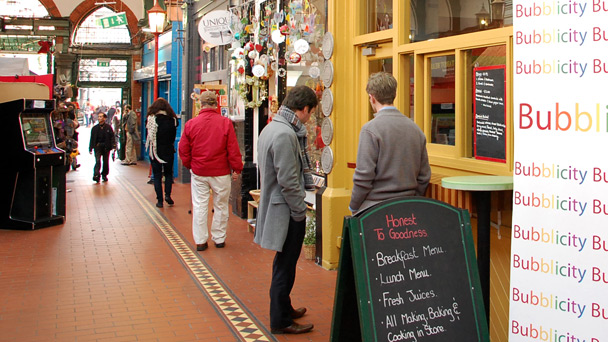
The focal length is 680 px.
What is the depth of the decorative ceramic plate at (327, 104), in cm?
688.7
